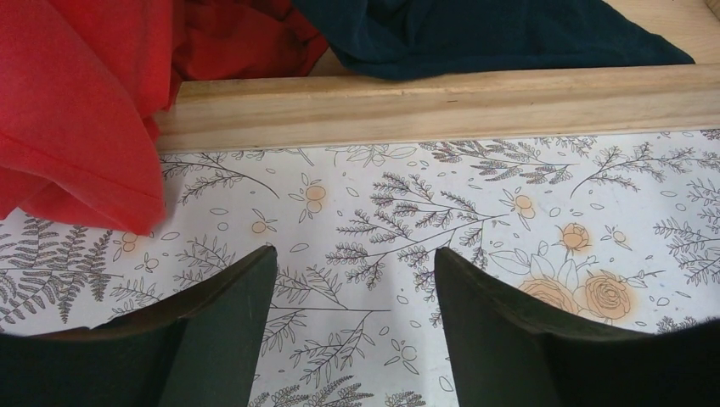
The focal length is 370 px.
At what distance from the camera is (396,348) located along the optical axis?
0.649ft

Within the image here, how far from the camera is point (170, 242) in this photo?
22.1 cm

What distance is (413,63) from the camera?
21.4cm

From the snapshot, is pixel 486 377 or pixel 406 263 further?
pixel 406 263

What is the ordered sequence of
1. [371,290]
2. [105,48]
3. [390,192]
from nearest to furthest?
[105,48]
[371,290]
[390,192]

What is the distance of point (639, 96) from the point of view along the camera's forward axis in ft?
0.768

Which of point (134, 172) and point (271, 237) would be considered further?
point (271, 237)

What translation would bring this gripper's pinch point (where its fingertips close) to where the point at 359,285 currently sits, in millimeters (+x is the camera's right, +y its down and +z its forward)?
(1, 26, 64)

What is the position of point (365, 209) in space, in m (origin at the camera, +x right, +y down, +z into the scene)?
(0.003, 0.002, 0.236)

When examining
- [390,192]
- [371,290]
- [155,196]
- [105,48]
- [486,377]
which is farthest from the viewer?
[390,192]

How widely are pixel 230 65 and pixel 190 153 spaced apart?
67 mm

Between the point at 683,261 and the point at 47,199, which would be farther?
the point at 683,261

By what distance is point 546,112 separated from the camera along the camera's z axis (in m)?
0.241

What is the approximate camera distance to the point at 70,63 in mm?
127

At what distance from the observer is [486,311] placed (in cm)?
9.2

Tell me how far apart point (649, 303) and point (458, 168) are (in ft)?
0.454

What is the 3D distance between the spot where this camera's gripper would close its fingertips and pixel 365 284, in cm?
6.9

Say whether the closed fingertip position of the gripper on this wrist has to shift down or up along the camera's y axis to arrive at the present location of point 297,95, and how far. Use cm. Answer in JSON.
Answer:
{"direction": "up", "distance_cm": 8.4}

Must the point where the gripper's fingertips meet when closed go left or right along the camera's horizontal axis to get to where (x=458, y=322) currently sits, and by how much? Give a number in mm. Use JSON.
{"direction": "right", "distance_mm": 34}

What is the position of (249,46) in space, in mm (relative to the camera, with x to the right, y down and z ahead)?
(-72, -102, 232)

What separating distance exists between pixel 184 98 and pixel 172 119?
0.018 meters

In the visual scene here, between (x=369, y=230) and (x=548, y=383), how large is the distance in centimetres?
16.9

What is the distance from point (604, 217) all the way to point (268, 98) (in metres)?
0.227

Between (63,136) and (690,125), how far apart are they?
0.384 metres

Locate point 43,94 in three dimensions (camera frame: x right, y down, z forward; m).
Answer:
(-0.109, -0.039, 0.124)

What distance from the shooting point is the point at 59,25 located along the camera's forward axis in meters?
0.122

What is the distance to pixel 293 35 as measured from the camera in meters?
0.258
